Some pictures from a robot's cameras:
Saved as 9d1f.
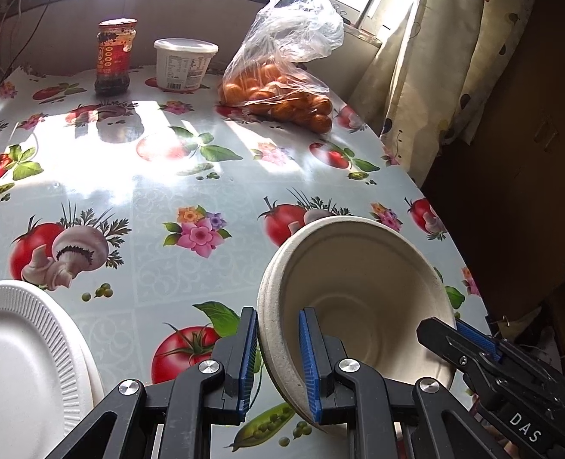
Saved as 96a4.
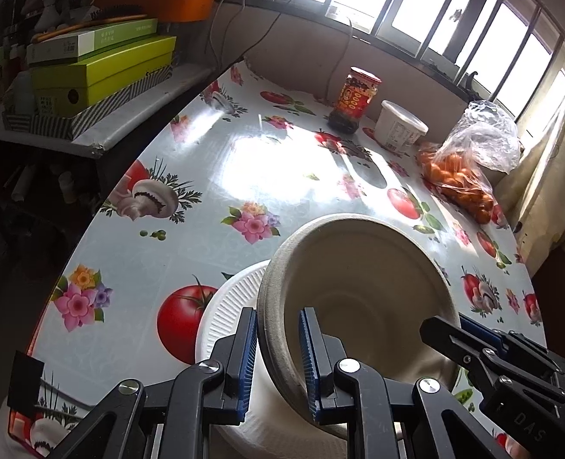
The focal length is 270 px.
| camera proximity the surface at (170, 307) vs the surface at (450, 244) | surface at (170, 307) |
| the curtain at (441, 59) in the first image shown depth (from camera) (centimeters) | 42.9 |
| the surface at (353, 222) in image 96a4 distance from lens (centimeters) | 15.9 |
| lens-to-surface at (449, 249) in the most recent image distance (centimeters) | 35.8 |
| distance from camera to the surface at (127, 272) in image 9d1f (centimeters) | 17.3 |
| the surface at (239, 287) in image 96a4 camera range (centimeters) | 19.7 |
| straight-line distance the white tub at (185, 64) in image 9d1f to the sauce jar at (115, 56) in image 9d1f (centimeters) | 12.4 |
